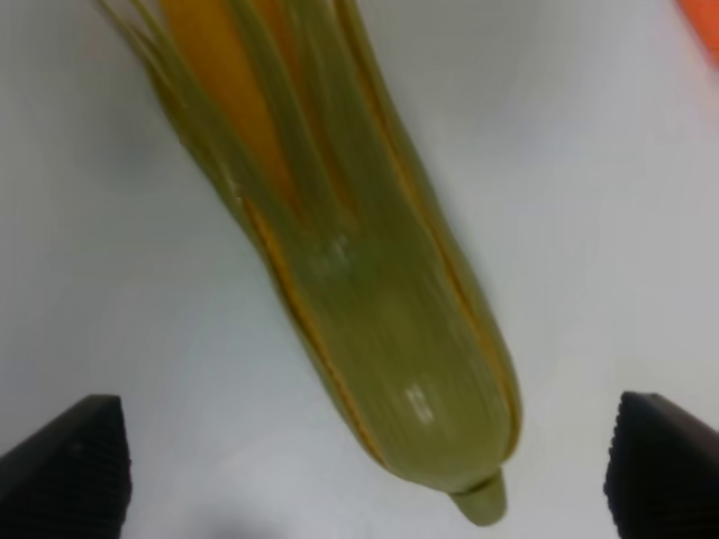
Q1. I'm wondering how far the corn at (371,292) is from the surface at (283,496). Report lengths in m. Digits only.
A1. 0.077

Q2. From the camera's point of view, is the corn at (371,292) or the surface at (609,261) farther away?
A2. surface at (609,261)

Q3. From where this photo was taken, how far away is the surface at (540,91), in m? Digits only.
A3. 0.194

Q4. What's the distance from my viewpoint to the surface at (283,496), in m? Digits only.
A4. 0.199

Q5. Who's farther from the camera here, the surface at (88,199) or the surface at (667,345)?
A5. surface at (667,345)

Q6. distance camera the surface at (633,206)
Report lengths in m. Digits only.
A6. 0.202

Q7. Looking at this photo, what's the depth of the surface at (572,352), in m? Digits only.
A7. 0.206

